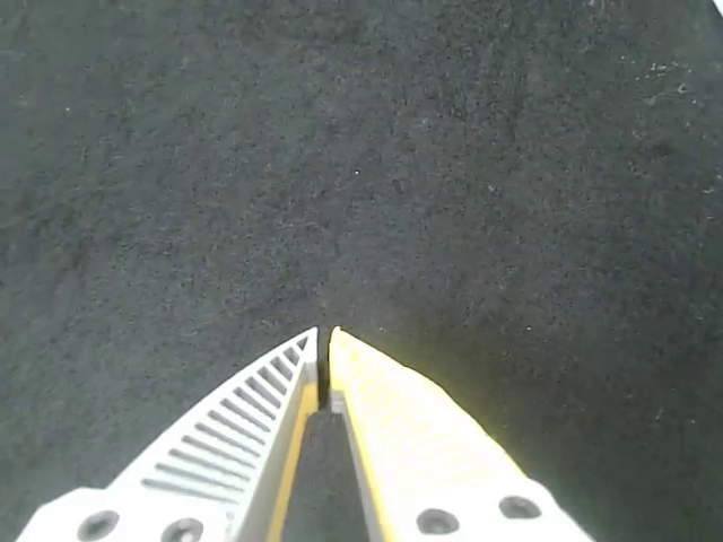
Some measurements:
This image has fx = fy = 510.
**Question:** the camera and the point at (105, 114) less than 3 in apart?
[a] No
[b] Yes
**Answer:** a

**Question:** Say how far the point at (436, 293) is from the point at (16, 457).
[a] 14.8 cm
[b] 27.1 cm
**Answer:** a

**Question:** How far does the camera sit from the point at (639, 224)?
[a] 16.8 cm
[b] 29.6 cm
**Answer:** a

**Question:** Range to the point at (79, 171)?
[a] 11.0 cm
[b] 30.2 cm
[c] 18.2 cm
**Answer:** c

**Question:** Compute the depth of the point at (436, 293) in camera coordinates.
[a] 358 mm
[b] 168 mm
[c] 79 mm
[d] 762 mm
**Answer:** b

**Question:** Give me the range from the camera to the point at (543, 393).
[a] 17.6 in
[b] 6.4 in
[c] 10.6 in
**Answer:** b

